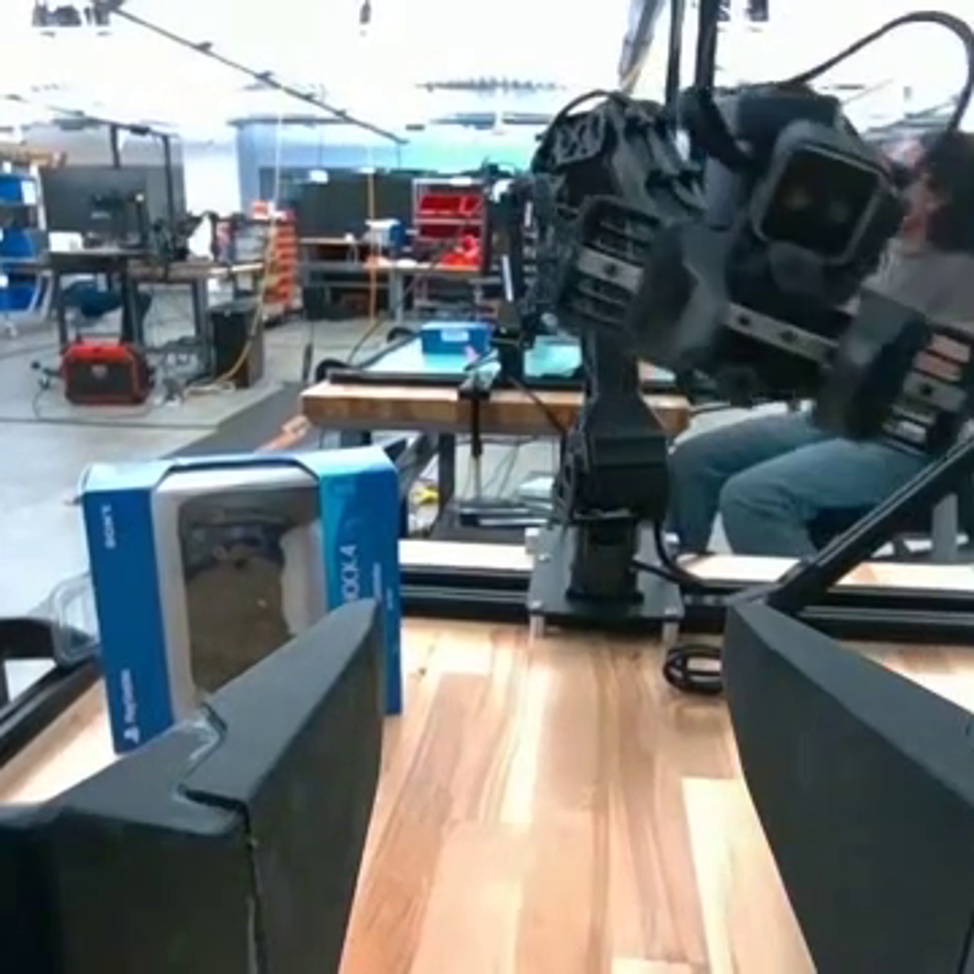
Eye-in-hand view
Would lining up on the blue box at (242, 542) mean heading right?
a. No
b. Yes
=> a.
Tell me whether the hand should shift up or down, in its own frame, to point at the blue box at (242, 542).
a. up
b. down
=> b.
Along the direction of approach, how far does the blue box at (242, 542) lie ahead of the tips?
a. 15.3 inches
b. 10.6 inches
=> a.
